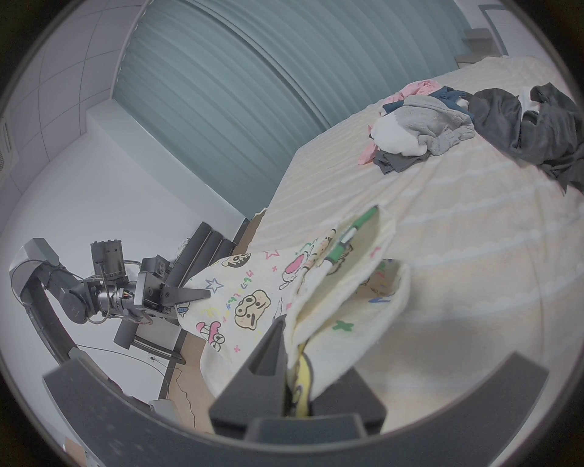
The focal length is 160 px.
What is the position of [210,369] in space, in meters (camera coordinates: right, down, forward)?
(-0.214, 0.358, 0.305)

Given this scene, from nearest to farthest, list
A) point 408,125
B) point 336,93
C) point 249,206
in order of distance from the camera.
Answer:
point 408,125
point 336,93
point 249,206

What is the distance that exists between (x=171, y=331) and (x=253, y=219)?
1.862m

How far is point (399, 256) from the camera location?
213 millimetres

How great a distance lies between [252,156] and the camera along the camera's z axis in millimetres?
1597

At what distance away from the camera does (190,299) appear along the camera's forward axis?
0.188 metres

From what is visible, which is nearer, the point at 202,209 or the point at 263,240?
the point at 263,240

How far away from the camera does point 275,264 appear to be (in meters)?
0.187

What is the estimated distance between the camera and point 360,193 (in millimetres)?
368

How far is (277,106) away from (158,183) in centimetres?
157.5

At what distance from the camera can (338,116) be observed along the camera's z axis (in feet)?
3.643

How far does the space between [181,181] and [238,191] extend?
74.8 cm

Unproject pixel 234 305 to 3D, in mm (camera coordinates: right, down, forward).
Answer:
(-66, 83, 167)

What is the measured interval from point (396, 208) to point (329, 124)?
1.279 meters

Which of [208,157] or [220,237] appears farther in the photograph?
[220,237]

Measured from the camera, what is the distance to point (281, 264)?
185 mm

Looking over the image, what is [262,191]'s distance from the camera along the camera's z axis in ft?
6.463

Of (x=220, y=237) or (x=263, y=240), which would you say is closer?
(x=263, y=240)

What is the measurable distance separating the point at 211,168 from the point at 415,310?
7.107 ft

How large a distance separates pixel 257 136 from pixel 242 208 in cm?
108.3

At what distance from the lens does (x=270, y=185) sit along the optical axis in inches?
73.87

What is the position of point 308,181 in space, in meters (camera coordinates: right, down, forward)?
(0.071, -0.214, 0.632)

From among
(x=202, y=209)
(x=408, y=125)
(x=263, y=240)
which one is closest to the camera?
(x=408, y=125)
